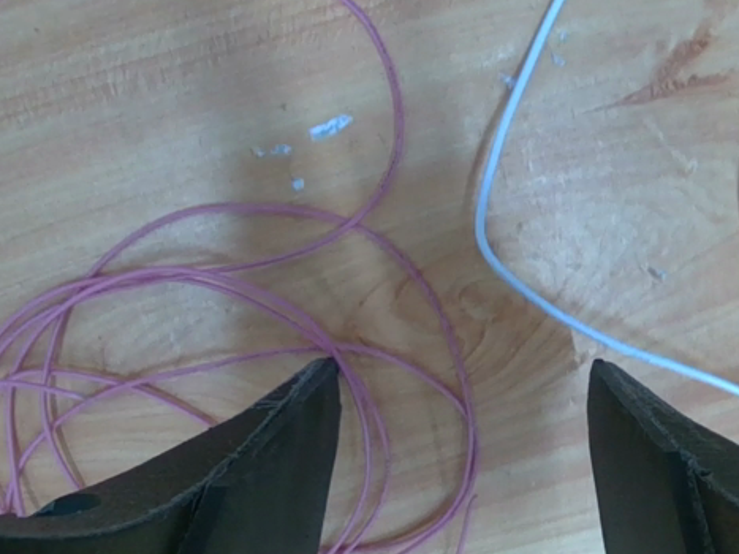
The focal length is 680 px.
What is the depth value of the spot at pixel (159,434) in mm? Answer in a sentence. From where the picture was taken, the spot at pixel (159,434) is about 158 millimeters away.
Calculate the distance from the spot at pixel (391,108) to the spot at pixel (573,276). In mm, please. Answer in a sentence. Between the spot at pixel (391,108) and the spot at pixel (573,276), the distance is 54 millimeters.
How far does the spot at pixel (573,276) lie from the point of view of this shot in mm? Answer in a sentence. The image puts the spot at pixel (573,276) at a depth of 150 millimeters.
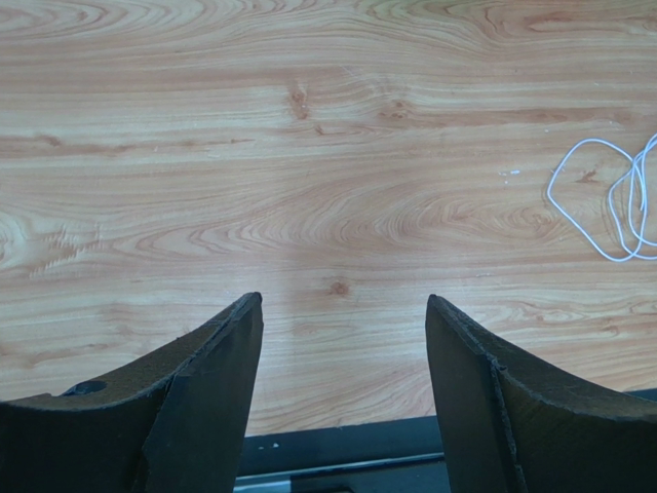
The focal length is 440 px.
What is the depth value of the spot at pixel (144,258) in mm? Answer in a sentence. From where the picture was taken, the spot at pixel (144,258) is about 377 millimeters away.
Calculate the distance from the spot at pixel (144,258) to the spot at pixel (213,452). In mm, please. Answer in a sentence. Between the spot at pixel (144,258) and the spot at pixel (213,452), the distance is 313 millimeters.
How far does the spot at pixel (301,52) lie from the point of view of this shot in mm? Answer in a sentence. The image puts the spot at pixel (301,52) at a depth of 406 millimeters.
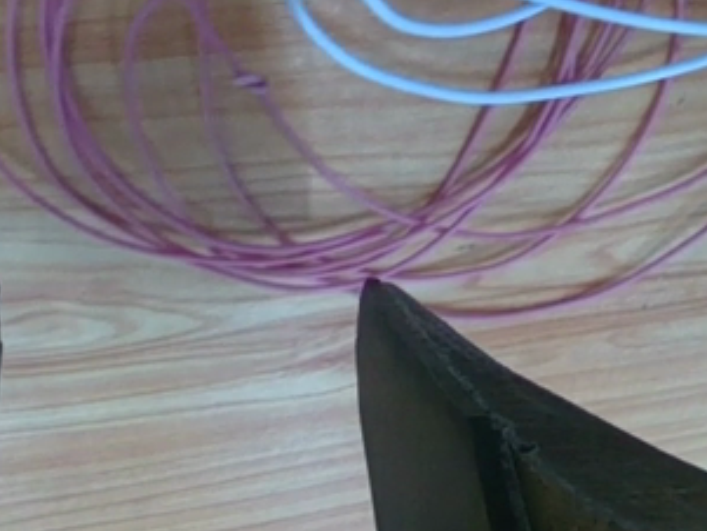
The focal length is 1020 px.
What is the depth value of the spot at pixel (602,59) in mm? Answer in a sentence. From where the picture was taken, the spot at pixel (602,59) is about 167 millimeters away.
Calculate the distance from the spot at pixel (602,59) to the spot at pixel (210,254). In mm, please. Answer in a sentence. Between the spot at pixel (602,59) and the spot at pixel (210,254), the distance is 70 millimeters.
How far does the spot at pixel (12,341) lie from the point of view of this shot in mm? Answer in a sentence. The image puts the spot at pixel (12,341) at a depth of 170 millimeters.
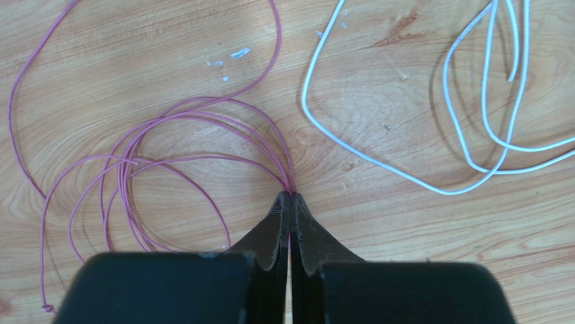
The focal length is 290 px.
What is the depth value of the spot at pixel (320,211) in mm? Answer in a sentence. From where the picture was taken, the spot at pixel (320,211) is about 155 millimeters away.
Calculate the distance from the spot at pixel (500,48) to the spot at pixel (320,211). In mm, please. Answer in a sentence. Between the spot at pixel (500,48) and the spot at pixel (320,211), the distance is 117 millimeters.
How far does the spot at pixel (308,82) lie from the point of view of this shot in mm? Answer in a sentence. The image puts the spot at pixel (308,82) at a depth of 136 millimeters.
